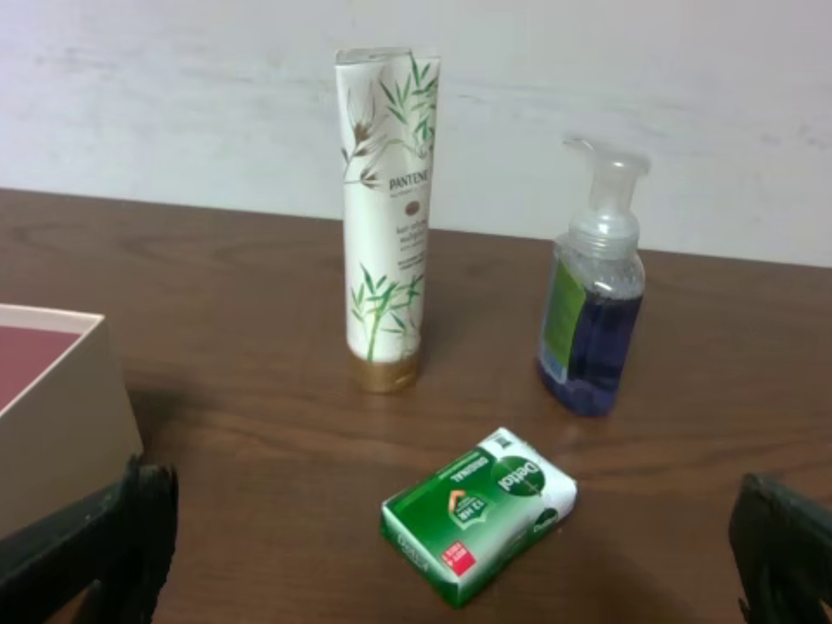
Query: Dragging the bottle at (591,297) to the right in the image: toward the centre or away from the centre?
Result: Away from the centre.
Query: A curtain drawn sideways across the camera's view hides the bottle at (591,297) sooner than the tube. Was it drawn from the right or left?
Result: Right.
